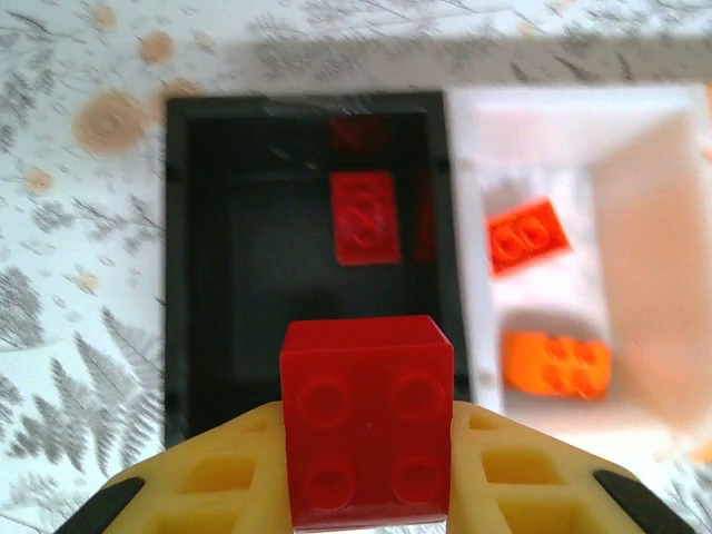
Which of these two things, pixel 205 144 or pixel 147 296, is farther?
pixel 147 296

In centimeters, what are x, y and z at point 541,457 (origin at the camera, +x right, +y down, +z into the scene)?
(2.9, 3.0, 6.8)

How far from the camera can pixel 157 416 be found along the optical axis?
9.30 inches

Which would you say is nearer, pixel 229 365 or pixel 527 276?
pixel 229 365

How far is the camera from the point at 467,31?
27.6 cm

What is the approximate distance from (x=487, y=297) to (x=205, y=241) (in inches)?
4.98

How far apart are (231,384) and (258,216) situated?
9.4 cm

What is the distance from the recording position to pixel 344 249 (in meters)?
0.23

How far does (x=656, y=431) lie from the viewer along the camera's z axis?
0.21 metres

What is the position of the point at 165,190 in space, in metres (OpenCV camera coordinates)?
(-0.078, -0.031, 0.174)

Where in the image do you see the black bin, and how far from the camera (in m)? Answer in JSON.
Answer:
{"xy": [256, 267], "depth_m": 0.246}

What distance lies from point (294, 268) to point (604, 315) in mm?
186

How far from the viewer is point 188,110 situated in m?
0.18

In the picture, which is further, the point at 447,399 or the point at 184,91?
the point at 184,91

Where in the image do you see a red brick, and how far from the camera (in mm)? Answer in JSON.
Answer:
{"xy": [368, 412], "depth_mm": 82}

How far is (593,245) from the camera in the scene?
262mm

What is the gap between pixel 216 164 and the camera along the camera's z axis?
0.22 m

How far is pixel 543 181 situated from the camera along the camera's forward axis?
0.869ft

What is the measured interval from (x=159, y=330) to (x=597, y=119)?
0.822ft
